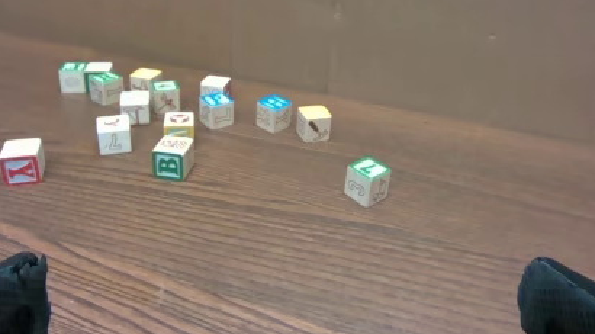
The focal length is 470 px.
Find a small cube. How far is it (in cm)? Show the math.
Position in the image: (23, 151)
Edge pixels: (19, 140), (24, 184)
Span in the image = sqrt((24 - 19)^2 + (184 - 140)^2) = 44 px
Actual span ≈ 3.9 cm
Distance = focal length * actual span / span in the image = 470 * 3.9 / 44 = 41.7 cm
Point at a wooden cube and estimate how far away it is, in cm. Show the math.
Position in the image: (174, 151)
Edge pixels: (173, 137), (173, 179)
Span in the image = 179 - 137 = 42 px
Actual span ≈ 4.0 cm
Distance = focal length * actual span / span in the image = 470 * 4.0 / 42 = 44.8 cm
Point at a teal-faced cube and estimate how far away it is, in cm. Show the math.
Position in the image: (275, 106)
Edge pixels: (274, 95), (274, 132)
Span in the image = 132 - 95 = 37 px
Actual span ≈ 4.3 cm
Distance = focal length * actual span / span in the image = 470 * 4.3 / 37 = 54.6 cm
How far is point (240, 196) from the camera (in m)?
0.43
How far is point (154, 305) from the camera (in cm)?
31.2
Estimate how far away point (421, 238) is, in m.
0.39
